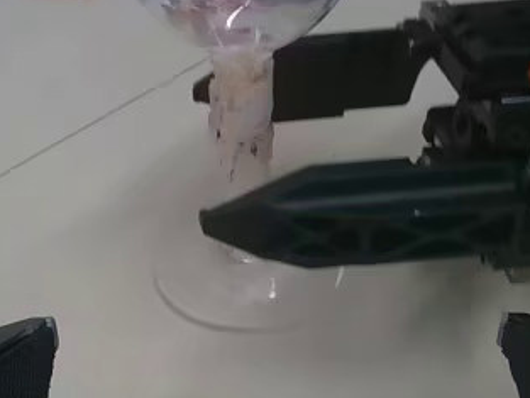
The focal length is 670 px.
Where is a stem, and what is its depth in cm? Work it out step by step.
Location: (239, 117)
Edges: (210, 124), (271, 124)
Size in the image = 271 - 210 = 61 px
Real size ≈ 1.8 cm
Distance from the camera = focal length × real size / size in the image = 670 × 1.8 / 61 = 19.8 cm
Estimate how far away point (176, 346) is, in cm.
21.0
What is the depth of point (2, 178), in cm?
28.6
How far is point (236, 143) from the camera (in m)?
0.194
